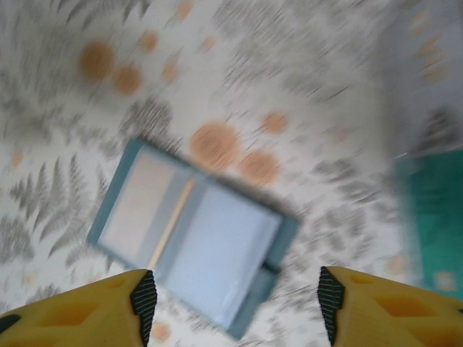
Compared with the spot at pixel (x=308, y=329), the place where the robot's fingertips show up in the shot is higher.
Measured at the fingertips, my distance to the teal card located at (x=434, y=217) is 13.3 cm.
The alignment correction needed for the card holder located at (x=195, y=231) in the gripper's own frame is 3.0 cm left and 6.5 cm down.
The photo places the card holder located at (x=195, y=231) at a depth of 22.4 cm.
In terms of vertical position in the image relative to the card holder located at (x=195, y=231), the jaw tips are further down.
